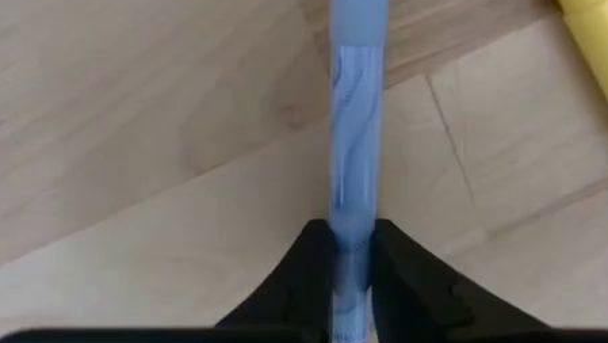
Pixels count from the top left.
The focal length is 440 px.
| depth to point (x=77, y=6) | 8 cm |
| sensor-to-pale blue pen at (x=355, y=94) distance | 8 cm |
| estimated depth of point (x=546, y=254) | 10 cm |
| point (x=387, y=157) camera range | 9 cm |
| range to point (x=184, y=69) | 9 cm |
